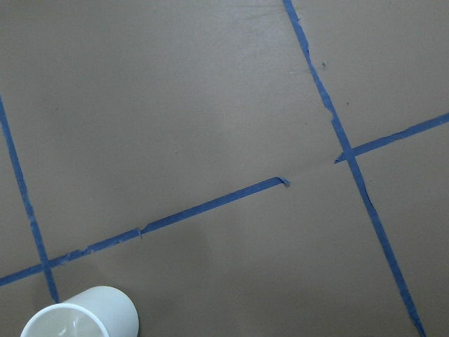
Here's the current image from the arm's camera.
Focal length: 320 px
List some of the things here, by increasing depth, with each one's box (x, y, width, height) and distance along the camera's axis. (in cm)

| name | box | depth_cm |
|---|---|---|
| white cup | [21, 286, 118, 51] | 32.1 |
| blue tape | [283, 0, 143, 337] | 37.1 |

